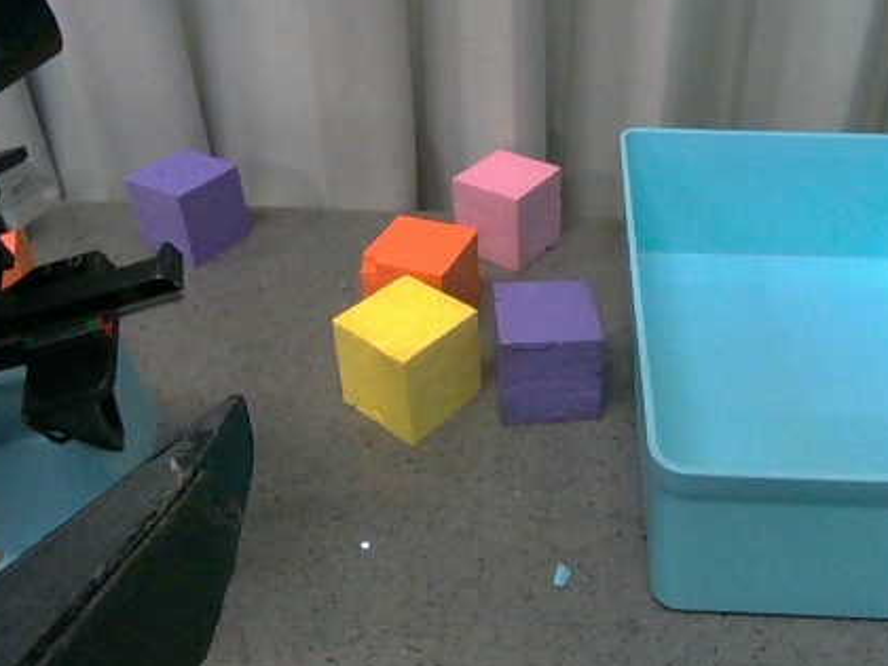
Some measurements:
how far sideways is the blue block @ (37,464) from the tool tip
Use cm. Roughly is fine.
18 to the left
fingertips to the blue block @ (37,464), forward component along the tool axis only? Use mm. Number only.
142
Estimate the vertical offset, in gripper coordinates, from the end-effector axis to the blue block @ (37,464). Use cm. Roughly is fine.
15 down
